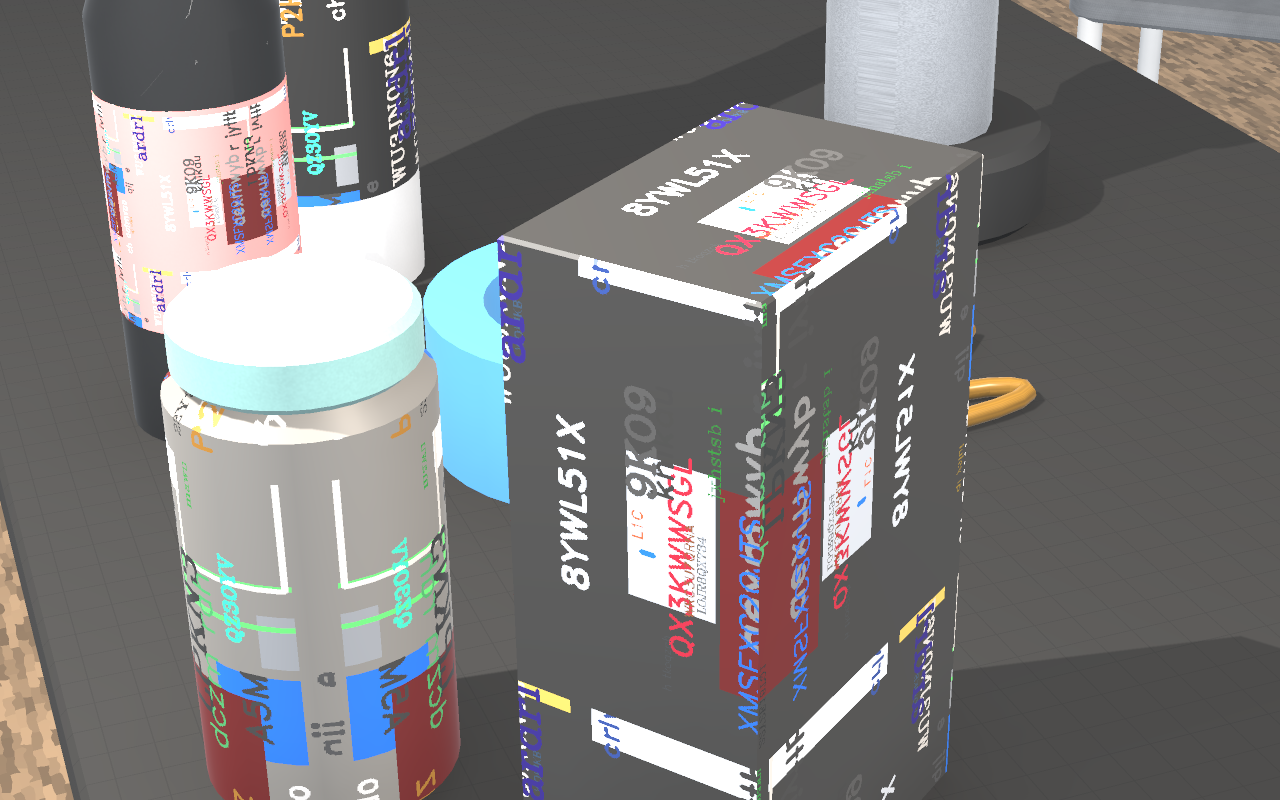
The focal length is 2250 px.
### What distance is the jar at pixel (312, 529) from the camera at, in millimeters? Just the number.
507

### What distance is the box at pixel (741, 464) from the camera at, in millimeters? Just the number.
443

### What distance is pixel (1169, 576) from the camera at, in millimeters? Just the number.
653

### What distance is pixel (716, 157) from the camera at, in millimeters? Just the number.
493

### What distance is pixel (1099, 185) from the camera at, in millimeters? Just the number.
921

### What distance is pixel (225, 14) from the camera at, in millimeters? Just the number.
673

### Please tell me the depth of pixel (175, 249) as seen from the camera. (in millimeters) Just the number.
700

